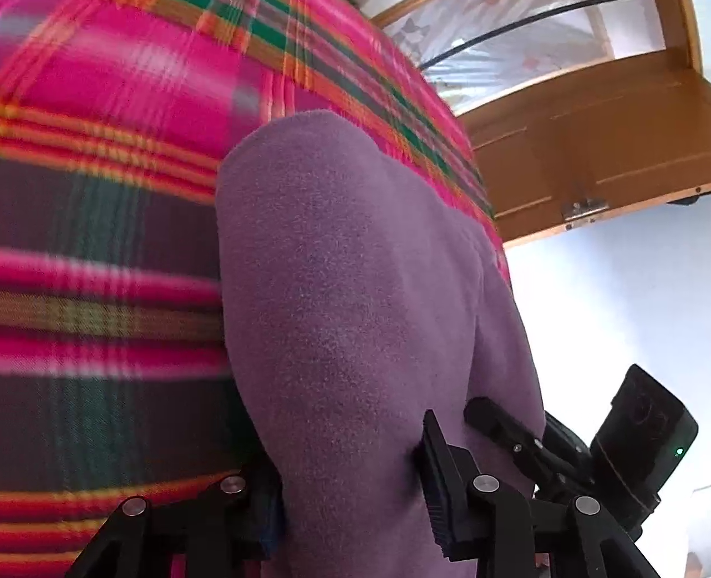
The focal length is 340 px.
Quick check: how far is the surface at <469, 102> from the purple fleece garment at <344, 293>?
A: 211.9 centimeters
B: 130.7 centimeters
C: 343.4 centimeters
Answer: A: 211.9 centimeters
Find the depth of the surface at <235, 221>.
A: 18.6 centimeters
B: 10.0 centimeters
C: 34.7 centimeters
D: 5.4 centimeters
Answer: B: 10.0 centimeters
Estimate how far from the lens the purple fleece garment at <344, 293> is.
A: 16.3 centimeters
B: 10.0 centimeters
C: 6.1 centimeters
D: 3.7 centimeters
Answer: B: 10.0 centimeters
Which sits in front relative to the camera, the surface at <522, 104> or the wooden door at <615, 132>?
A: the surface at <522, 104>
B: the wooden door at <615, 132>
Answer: B: the wooden door at <615, 132>
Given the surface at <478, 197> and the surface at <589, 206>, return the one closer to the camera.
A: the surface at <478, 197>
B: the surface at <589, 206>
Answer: A: the surface at <478, 197>
